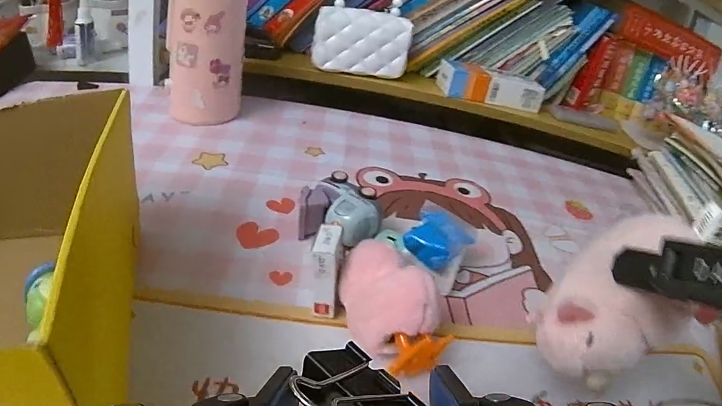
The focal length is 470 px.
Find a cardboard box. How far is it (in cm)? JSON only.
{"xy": [326, 253], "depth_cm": 28.0}
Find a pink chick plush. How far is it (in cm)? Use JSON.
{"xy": [389, 296], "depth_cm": 27.2}
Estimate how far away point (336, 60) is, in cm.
57.1
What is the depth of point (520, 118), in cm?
61.2
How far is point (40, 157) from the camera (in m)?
0.268
